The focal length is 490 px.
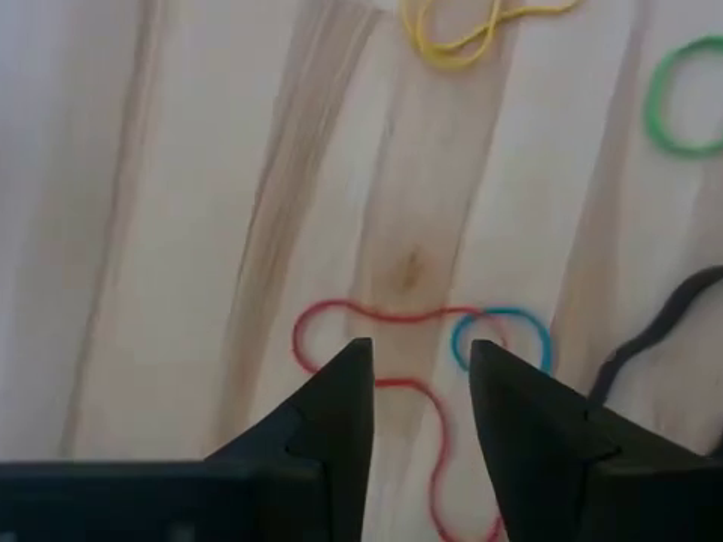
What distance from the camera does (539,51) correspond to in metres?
0.190

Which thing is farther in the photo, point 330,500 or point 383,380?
point 383,380

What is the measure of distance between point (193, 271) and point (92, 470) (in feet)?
0.555

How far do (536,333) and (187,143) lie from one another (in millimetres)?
160

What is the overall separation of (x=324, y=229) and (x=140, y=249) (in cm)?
7.4

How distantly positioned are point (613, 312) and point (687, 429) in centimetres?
6.3

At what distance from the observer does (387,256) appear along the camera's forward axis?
197 mm

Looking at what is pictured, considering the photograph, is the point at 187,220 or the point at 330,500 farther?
the point at 187,220

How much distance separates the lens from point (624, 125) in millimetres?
192

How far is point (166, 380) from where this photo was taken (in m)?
0.202

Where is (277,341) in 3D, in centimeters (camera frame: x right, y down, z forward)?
(-3.4, 2.9, 20.0)

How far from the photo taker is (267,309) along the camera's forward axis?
0.199 m

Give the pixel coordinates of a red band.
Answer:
(344, 325)

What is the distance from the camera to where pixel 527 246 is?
19.6cm

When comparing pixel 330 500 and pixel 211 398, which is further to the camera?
pixel 211 398

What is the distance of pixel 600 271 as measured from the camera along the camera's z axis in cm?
19.7

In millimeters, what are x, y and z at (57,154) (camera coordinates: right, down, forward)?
(-118, -45, 193)

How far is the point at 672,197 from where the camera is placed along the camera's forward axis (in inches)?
7.66
